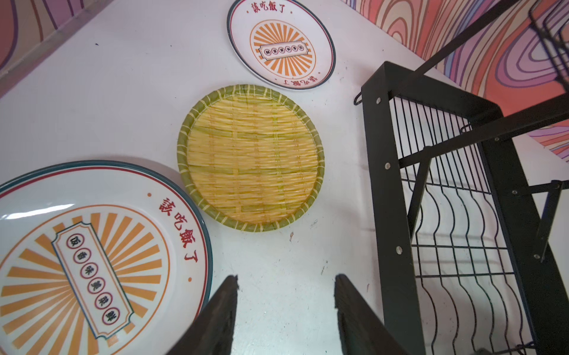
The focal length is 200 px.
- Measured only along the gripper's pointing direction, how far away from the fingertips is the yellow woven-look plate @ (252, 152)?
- 0.179m along the approach axis.
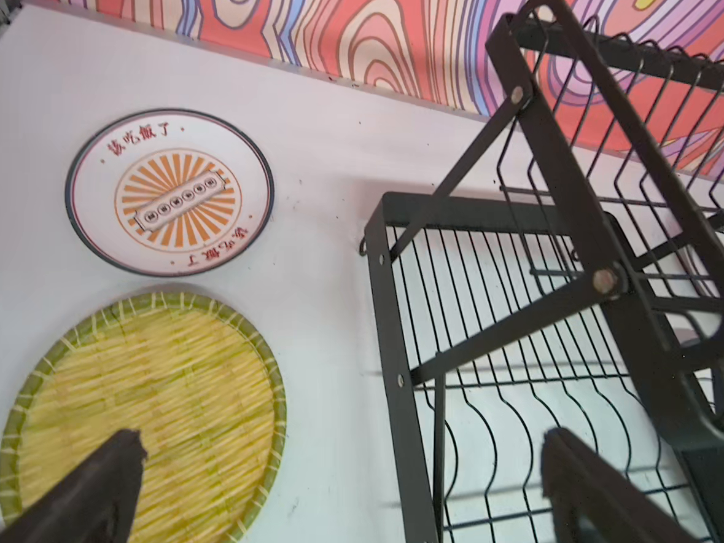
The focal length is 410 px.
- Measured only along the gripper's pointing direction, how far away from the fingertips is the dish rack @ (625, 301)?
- 0.060m along the approach axis.
